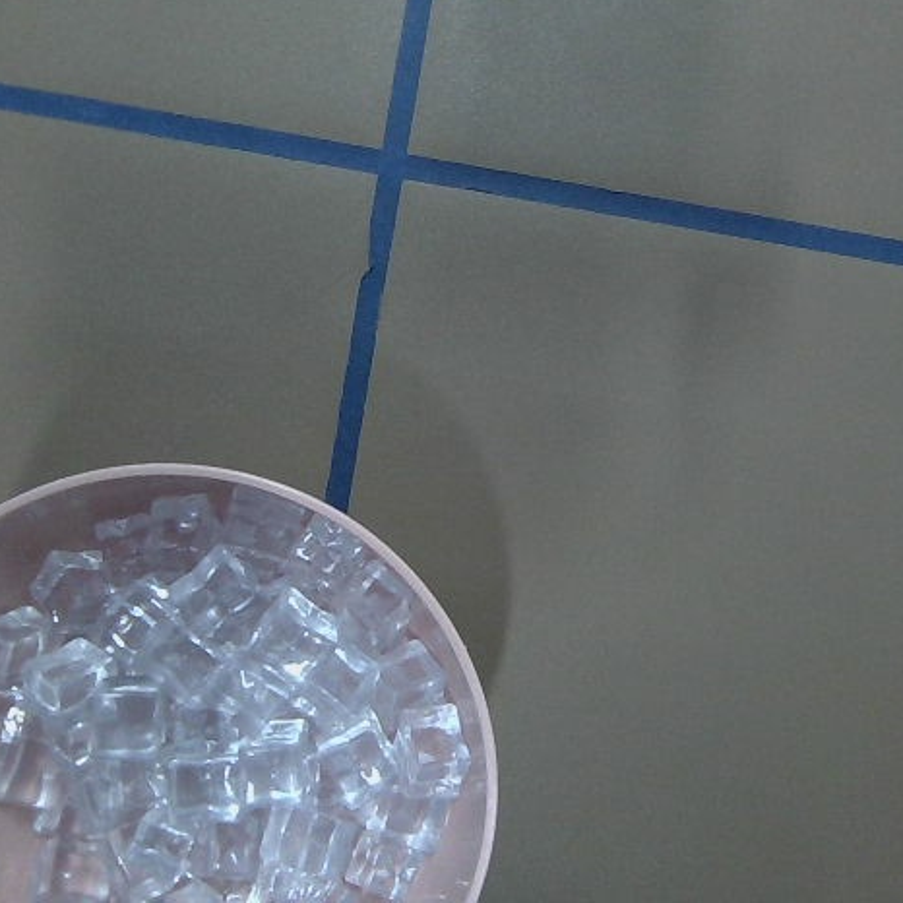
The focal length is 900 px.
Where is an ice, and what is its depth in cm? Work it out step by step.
Location: (2, 642)
Edge pixels: (6, 613), (6, 685)
Apparent span = 685 - 613 = 72 px
Actual span ≈ 2.5 cm
Distance = focal length · actual span / apparent span = 900 · 2.5 / 72 = 31.2 cm
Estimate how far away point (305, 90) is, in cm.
36.0
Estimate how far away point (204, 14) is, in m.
0.358
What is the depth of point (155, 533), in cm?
31.7
